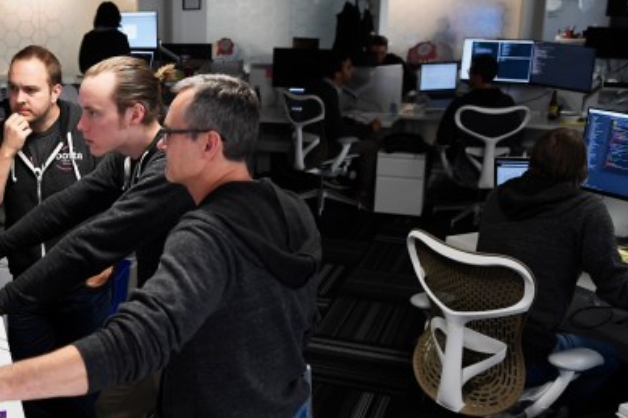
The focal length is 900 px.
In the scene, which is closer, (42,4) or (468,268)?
(468,268)

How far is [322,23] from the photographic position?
9.73 meters

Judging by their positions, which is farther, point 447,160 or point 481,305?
point 447,160

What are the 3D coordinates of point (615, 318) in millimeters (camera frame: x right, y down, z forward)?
(1190, 436, 3650)

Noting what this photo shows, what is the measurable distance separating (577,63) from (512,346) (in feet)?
14.8

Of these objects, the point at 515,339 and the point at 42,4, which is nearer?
the point at 515,339

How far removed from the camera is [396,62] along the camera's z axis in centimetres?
786

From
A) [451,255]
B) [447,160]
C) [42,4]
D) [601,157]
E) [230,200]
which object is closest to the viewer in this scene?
[230,200]

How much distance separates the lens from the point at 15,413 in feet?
5.84

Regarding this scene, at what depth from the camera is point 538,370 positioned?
3.06 metres

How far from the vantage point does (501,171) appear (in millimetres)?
4782

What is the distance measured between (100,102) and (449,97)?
587 cm

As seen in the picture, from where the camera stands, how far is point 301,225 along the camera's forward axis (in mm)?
1763

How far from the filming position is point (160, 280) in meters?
1.50

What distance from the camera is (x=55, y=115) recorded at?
2983mm

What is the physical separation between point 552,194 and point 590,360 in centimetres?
56

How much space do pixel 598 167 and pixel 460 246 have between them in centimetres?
69

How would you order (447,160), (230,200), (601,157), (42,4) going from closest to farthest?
(230,200) < (601,157) < (447,160) < (42,4)

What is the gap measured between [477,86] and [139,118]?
4541 millimetres

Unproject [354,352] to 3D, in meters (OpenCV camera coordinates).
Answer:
(0.20, 0.70, 4.38)

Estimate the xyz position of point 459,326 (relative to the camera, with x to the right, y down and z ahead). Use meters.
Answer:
(0.45, 0.37, 2.85)

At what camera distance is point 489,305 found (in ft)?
9.19

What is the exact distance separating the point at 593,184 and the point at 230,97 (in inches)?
101
